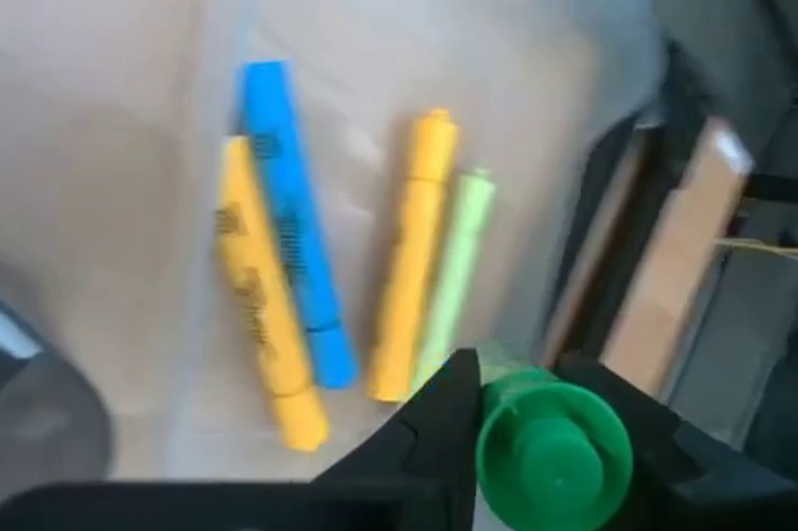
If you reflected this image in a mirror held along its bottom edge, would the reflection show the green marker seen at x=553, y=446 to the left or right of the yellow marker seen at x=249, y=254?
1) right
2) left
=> 1)
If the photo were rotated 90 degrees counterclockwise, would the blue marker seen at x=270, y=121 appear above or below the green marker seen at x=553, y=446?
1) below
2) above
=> 1)
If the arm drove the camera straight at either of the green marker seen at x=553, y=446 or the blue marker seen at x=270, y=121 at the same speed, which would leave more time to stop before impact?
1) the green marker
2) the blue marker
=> 2)
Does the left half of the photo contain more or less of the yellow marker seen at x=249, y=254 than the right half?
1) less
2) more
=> 2)
